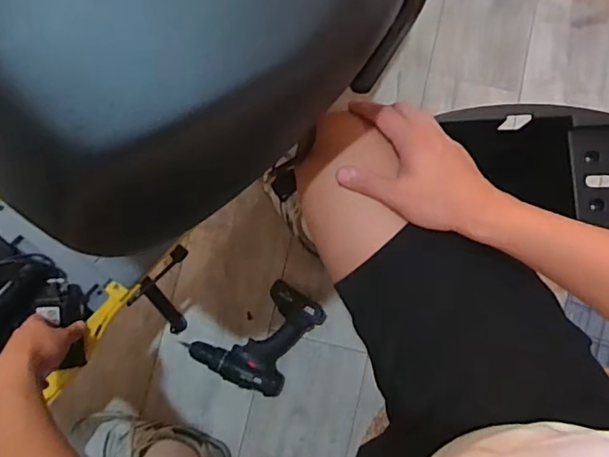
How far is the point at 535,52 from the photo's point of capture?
43.47 inches

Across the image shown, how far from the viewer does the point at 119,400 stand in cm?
97.2

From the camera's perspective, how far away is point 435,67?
1.085 meters

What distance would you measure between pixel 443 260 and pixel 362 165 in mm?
113

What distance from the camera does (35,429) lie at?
0.464 metres

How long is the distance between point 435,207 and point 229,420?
0.692m

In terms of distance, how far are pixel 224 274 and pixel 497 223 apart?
664mm

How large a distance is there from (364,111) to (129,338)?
706mm

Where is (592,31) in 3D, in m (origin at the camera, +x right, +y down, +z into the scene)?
(0.621, -0.425, 1.109)

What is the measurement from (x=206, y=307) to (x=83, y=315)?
0.282 meters

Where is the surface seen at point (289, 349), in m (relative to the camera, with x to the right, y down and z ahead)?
(-0.028, 0.231, 0.982)

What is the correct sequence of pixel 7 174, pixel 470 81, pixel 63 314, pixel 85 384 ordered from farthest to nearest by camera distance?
pixel 470 81 → pixel 85 384 → pixel 63 314 → pixel 7 174

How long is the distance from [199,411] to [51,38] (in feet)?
2.613

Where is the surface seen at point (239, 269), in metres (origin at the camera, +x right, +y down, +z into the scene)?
(-0.128, 0.081, 1.008)

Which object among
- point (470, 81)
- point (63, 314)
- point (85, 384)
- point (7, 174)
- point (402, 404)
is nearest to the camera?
point (7, 174)

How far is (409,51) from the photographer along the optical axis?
107.9cm

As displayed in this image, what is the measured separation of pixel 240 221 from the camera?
1.009m

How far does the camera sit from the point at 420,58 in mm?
1082

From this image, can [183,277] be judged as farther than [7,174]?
Yes

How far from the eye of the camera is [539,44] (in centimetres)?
110.7

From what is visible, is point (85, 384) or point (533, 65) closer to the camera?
point (85, 384)

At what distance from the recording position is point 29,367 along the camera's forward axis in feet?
1.724

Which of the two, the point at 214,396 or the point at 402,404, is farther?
the point at 214,396
